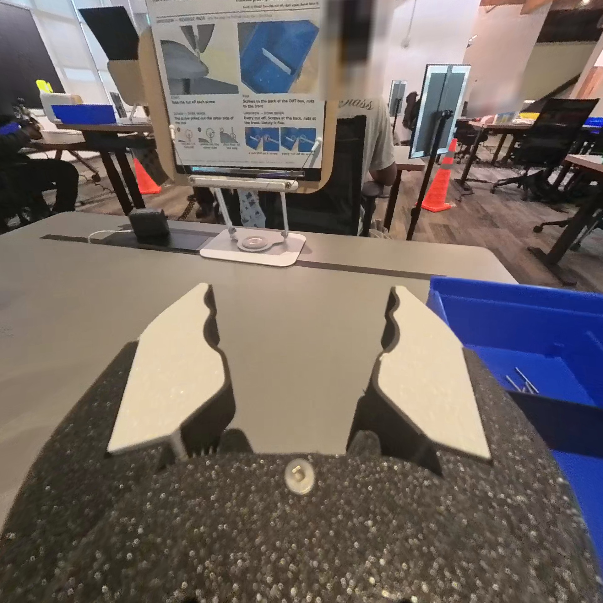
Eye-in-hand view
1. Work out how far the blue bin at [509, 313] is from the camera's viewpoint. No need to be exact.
33 cm.
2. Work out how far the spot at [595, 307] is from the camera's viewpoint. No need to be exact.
30 cm.
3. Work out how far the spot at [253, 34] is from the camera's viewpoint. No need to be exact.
38 cm.
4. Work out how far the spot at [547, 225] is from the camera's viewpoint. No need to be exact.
263 cm.
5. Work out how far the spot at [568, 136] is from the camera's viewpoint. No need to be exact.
289 cm.
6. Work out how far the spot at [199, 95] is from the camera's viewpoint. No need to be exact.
43 cm.
